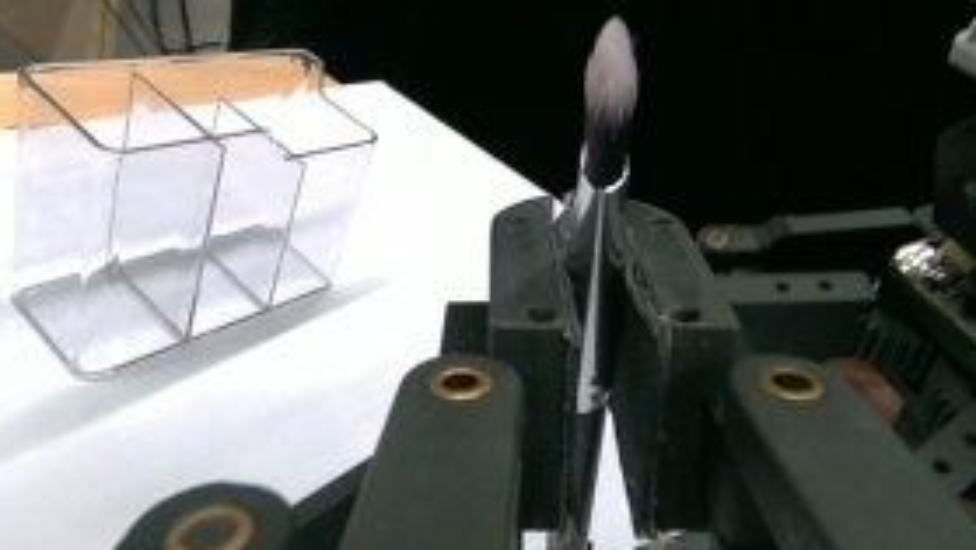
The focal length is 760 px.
What is the distance between the camera and the black makeup brush at column 610, row 89 in centimeters? Leave out the unit.

8.1

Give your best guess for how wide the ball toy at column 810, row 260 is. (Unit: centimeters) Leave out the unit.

No ball toy in view.

Any organizer in view? (yes/no)

Yes.

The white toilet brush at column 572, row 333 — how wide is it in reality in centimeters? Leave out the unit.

Can't see any white toilet brush.

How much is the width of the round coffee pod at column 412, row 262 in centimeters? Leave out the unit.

Round coffee pod not visible.

